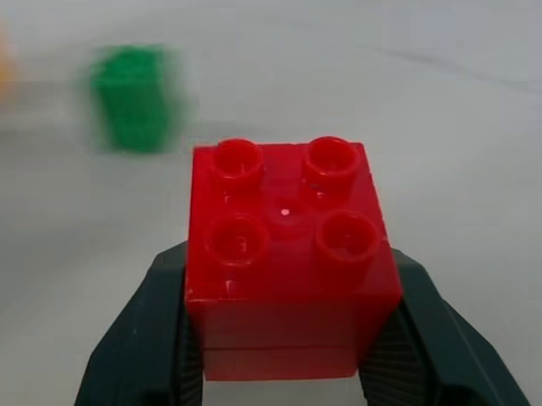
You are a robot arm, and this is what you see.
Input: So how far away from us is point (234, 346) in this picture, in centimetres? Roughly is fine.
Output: 8 cm
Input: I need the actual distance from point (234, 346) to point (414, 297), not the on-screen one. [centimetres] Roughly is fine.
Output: 3 cm
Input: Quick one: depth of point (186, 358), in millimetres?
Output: 63 mm
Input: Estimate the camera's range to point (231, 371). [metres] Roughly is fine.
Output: 0.08 m
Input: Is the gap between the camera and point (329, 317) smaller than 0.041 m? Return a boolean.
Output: false
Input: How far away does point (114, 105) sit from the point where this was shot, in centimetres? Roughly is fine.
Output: 19 cm
